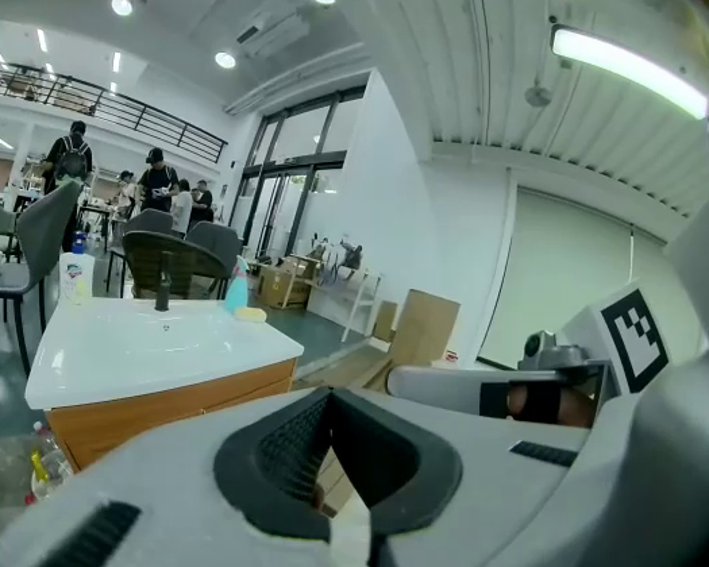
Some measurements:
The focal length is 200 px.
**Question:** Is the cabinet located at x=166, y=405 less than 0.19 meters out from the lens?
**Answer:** No.

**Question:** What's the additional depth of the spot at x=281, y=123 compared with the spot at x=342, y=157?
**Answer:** 0.95 meters farther.

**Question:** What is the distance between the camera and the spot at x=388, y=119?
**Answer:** Its depth is about 2.66 meters.

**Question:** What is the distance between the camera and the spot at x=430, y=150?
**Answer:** Approximately 2.24 meters.

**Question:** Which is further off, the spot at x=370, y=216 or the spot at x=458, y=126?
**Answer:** The spot at x=370, y=216 is farther.

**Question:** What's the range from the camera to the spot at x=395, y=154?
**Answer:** About 2.61 meters.

